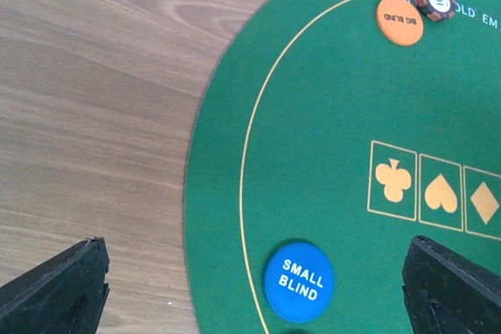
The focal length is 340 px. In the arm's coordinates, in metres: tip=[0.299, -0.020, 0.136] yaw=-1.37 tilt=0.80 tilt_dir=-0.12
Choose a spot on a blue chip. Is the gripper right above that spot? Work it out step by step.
Blue chip: at (298, 274)
Where the gripper would land: (192, 252)
Offset right in the picture ≈ 0.068 m
Offset up in the picture ≈ -0.014 m
Picture right, in the arm's axes = (cos(yaw), sin(yaw)) = (cos(-1.37), sin(-1.37)) = (0.199, -0.980)
Picture up, in the arm's axes = (-sin(yaw), cos(yaw)) = (0.980, 0.199)
Move = offset right × picture right + offset up × picture up = 0.068 × (0.199, -0.980) + (-0.014) × (0.980, 0.199) = (0.000, -0.069) m
Target = tip + move = (0.299, -0.020) + (0.000, -0.069) = (0.299, -0.089) m
Length of the move = √(0.000² + (-0.069)²) = 0.069 m
Lined up (within 0.02 m)? 0.069 ≥ 0.02, so no
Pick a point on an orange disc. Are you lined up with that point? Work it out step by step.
Orange disc: at (399, 19)
Where the gripper would land: (192, 252)
Offset right in the picture ≈ 0.177 m
Offset up in the picture ≈ 0.196 m
Picture right, in the arm's axes = (cos(yaw), sin(yaw)) = (cos(-1.37), sin(-1.37)) = (0.199, -0.980)
Picture up, in the arm's axes = (-sin(yaw), cos(yaw)) = (0.980, 0.199)
Move = offset right × picture right + offset up × picture up = 0.177 × (0.199, -0.980) + 0.196 × (0.980, 0.199) = (0.227, -0.134) m
Target = tip + move = (0.299, -0.020) + (0.227, -0.134) = (0.526, -0.154) m
Length of the move = √(0.227² + (-0.134)²) = 0.264 m
Lined up (within 0.02 m)? 0.264 ≥ 0.02, so no
